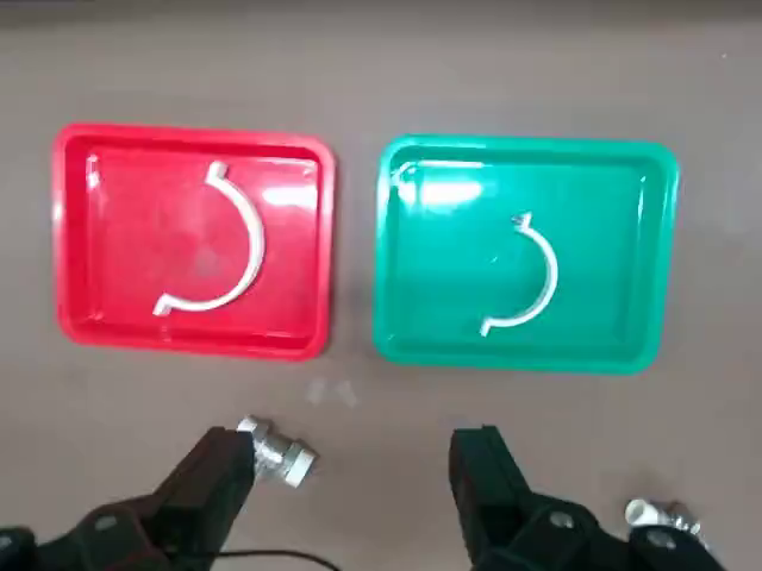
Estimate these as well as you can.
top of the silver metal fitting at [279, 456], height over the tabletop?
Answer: Around 4.4 centimetres.
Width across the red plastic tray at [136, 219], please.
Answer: Around 33.6 centimetres.
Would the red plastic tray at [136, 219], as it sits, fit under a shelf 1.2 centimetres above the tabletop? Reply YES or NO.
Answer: NO.
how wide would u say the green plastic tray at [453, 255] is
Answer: Around 33.2 centimetres.
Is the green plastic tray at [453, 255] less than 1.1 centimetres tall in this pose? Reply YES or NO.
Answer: NO.
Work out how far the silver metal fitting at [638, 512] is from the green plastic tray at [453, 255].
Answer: Around 39.9 centimetres.
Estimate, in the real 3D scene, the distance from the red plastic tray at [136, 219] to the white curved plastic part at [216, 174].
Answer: Around 11.9 centimetres.
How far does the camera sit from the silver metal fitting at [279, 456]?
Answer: Around 55.4 centimetres.
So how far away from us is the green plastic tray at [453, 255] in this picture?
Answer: Around 55.2 centimetres.
